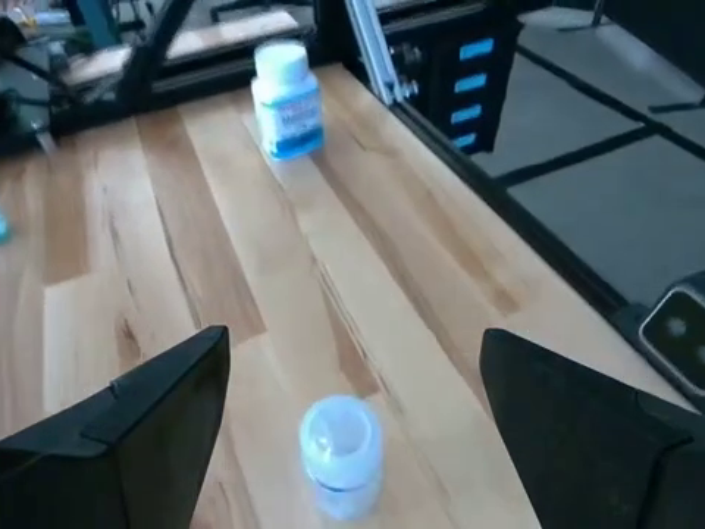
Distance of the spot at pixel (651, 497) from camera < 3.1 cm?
no
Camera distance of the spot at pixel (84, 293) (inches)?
12.2
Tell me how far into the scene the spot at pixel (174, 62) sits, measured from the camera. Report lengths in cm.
48.2
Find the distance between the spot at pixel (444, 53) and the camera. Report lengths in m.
0.566
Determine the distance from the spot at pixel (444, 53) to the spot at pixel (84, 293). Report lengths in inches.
18.5
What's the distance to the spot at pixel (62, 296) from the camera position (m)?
0.310
